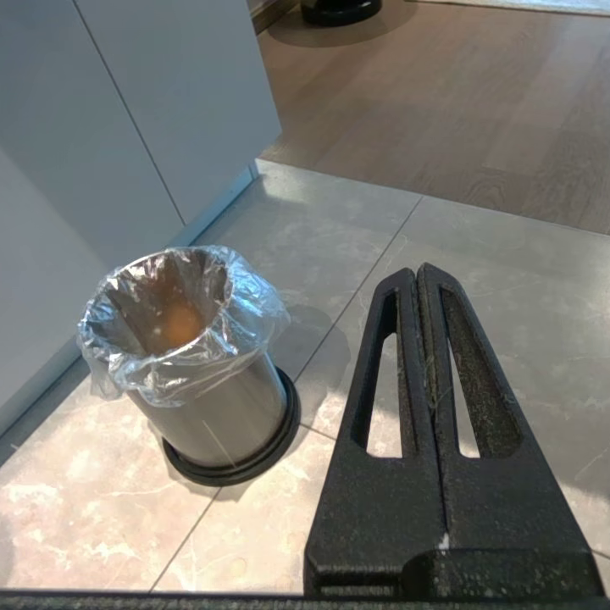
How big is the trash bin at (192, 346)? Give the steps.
Physical size ~ 35.9 cm
Edge pixels: (113, 271), (291, 440)
Size in the image = sqrt((291 - 113)**2 + (440 - 271)**2) = 245 px
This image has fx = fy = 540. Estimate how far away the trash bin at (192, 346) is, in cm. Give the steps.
Depth = focal length * physical size / size in the image = 540 * 35.9 / 245 = 79.1 cm
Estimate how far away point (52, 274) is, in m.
0.856
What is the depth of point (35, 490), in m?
0.861
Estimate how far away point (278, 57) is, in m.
1.721
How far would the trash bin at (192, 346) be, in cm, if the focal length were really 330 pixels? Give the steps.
Depth = focal length * physical size / size in the image = 330 * 35.9 / 245 = 48.4 cm
